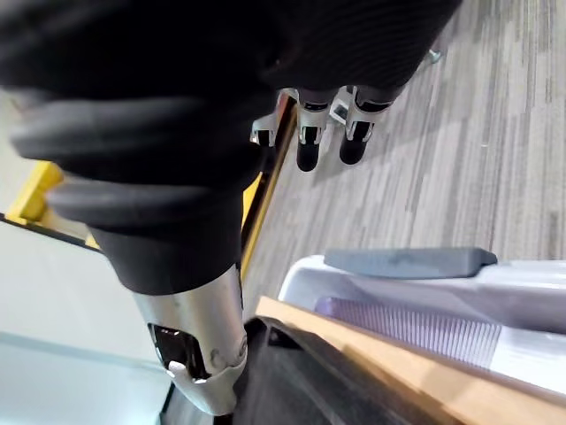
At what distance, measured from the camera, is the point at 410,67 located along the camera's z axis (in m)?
0.081

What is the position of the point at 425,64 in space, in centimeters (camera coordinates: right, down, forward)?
(63.3, -67.0, 112.8)

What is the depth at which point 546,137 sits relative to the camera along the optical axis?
0.624 meters

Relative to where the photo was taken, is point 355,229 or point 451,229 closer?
point 451,229

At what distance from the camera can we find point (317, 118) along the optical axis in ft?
0.533

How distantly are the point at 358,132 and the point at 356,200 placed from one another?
1063mm

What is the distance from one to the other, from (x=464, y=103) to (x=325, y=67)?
107.9 cm

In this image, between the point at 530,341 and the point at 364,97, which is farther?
the point at 530,341

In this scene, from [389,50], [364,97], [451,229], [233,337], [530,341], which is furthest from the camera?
[451,229]

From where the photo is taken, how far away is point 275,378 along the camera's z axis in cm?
16.6

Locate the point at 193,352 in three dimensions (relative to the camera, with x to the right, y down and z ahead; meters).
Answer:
(-0.025, 0.038, 0.079)

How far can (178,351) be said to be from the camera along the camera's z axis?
79mm

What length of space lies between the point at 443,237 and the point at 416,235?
3.37 inches

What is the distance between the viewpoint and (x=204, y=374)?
9.0cm

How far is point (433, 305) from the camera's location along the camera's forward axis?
0.708 feet

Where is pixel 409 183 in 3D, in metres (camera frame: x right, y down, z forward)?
(0.472, -0.139, 0.951)

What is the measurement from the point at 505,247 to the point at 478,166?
256mm

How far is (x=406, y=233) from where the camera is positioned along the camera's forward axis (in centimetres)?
87.8

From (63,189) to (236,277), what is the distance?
0.044m

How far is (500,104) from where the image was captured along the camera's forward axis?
30.07 inches

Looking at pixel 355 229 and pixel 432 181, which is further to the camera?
pixel 355 229

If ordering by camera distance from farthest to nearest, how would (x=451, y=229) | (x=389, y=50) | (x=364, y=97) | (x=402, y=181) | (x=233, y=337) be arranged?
(x=402, y=181) → (x=451, y=229) → (x=364, y=97) → (x=233, y=337) → (x=389, y=50)
